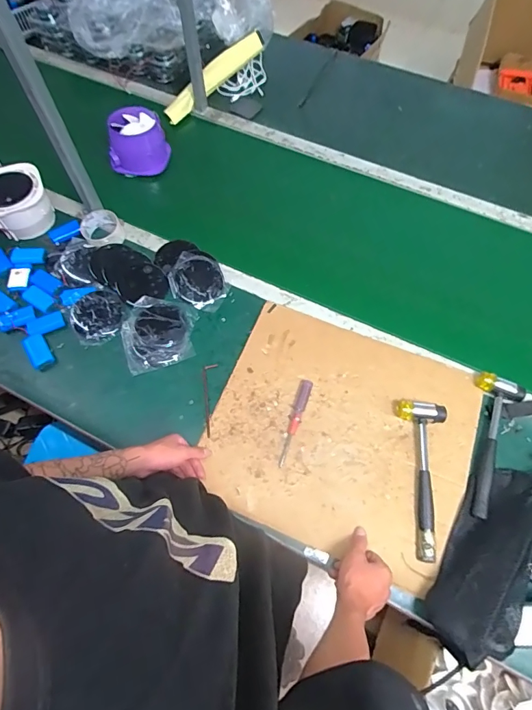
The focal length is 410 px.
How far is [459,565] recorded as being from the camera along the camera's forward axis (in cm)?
63.6

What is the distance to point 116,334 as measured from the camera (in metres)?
0.83

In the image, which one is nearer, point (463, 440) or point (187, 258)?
point (463, 440)

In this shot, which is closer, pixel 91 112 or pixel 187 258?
pixel 187 258

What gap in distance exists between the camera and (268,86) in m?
1.14

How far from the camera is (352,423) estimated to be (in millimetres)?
757

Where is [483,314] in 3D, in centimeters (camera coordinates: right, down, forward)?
(48.0, -9.0, 88.3)

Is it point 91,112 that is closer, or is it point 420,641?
point 420,641

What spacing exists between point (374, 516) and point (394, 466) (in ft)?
0.30

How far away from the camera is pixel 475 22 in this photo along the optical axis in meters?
1.61

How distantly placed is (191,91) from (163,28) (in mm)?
191

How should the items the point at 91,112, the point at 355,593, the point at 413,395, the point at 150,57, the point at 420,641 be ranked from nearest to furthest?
the point at 355,593 < the point at 413,395 < the point at 420,641 < the point at 150,57 < the point at 91,112

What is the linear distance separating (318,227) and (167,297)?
568 millimetres

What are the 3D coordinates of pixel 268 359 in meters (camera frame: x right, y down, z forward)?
(0.004, 0.008, 0.800)

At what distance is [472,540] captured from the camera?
2.149 ft

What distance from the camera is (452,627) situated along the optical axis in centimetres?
57.4

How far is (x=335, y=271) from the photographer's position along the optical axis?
126.2cm

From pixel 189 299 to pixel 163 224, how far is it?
0.63m

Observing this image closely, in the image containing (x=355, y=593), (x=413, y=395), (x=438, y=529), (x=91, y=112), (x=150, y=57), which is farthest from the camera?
(x=91, y=112)

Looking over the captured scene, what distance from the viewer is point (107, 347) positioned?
32.32 inches

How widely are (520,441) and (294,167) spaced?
866mm

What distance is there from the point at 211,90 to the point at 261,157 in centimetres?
24.1

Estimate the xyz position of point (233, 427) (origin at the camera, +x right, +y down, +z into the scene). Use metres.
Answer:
(-0.058, 0.131, 0.752)
